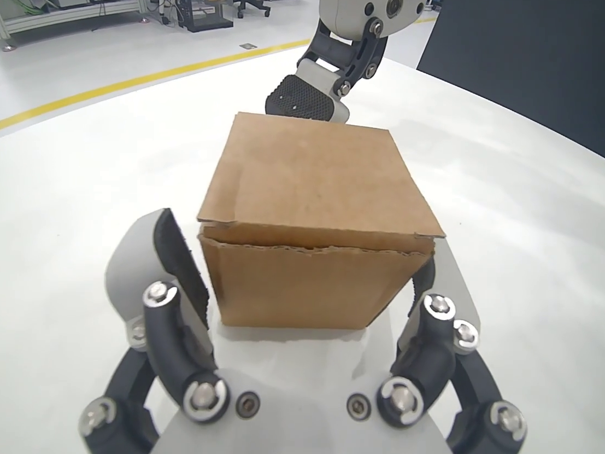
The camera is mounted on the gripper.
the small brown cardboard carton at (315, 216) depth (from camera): 4 inches
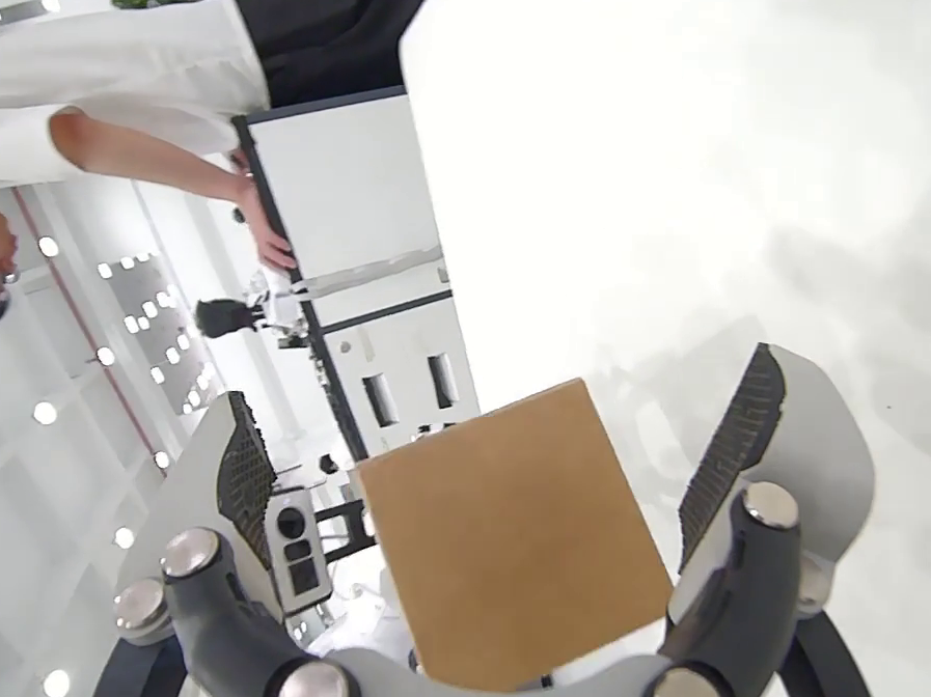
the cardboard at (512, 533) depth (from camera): 6 inches
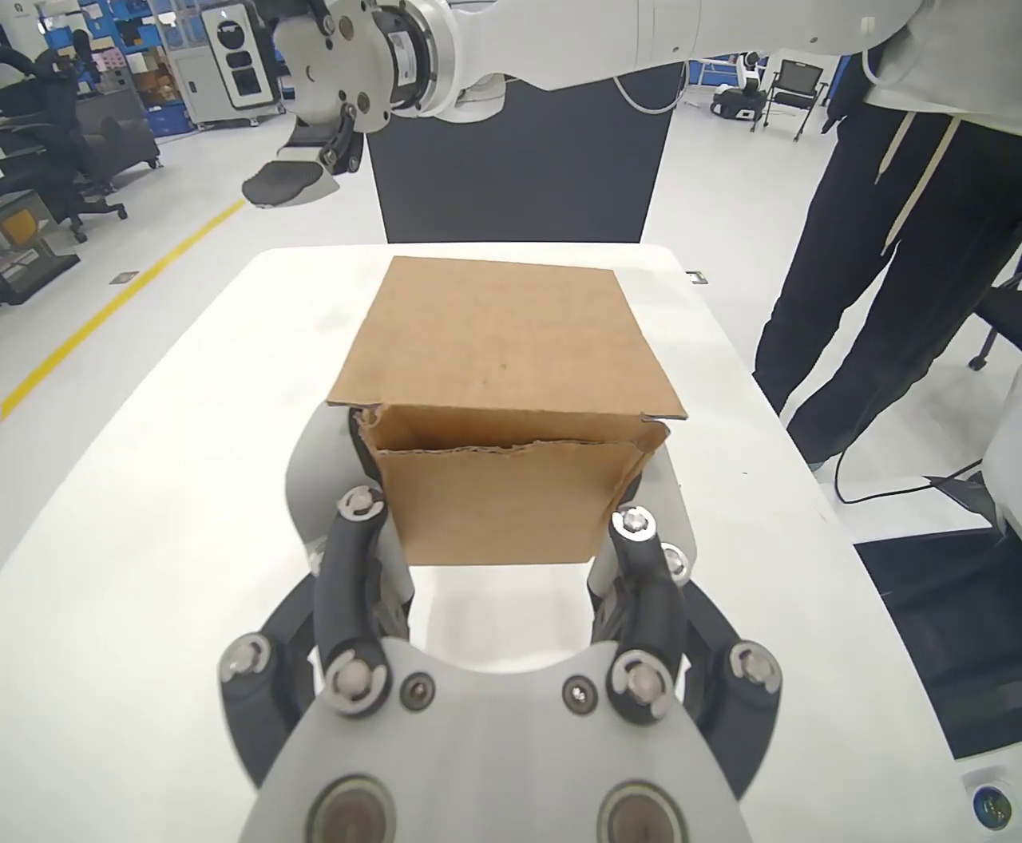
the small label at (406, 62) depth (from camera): 10 inches
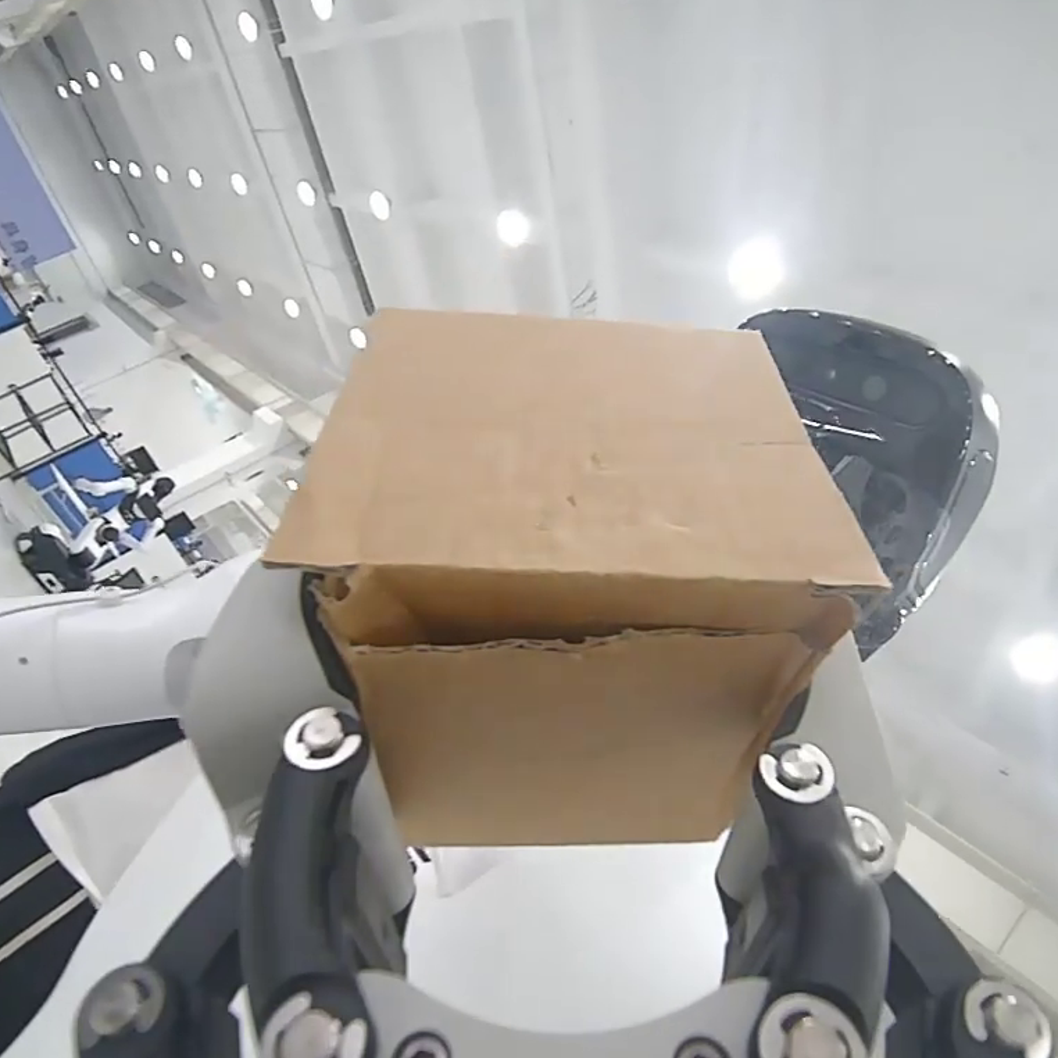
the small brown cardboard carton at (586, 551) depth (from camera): 4 inches
